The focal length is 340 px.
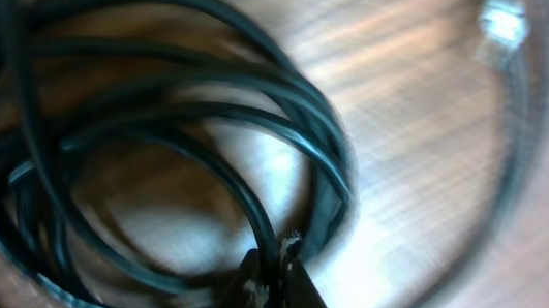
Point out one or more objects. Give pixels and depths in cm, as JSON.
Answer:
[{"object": "plug", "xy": [505, 19], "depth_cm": 9.7}]

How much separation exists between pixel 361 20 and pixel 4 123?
0.088 m

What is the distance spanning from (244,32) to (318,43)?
0.020m

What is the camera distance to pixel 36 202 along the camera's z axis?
0.270 ft

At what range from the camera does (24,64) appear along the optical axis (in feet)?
0.226

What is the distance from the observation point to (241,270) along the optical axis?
7.9 cm

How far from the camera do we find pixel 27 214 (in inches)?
3.23

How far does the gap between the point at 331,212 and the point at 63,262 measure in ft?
0.249

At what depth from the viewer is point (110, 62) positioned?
0.247 feet

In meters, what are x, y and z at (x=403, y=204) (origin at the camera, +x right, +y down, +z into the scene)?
(0.045, 0.017, 0.117)

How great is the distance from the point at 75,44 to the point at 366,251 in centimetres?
10.8

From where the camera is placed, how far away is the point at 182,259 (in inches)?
3.95

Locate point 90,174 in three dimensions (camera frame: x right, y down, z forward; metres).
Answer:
(-0.046, 0.005, 0.084)

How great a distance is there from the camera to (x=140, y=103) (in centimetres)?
7.9

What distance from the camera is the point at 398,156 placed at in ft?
0.354

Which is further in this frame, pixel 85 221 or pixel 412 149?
pixel 412 149

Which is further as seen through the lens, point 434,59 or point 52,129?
point 434,59
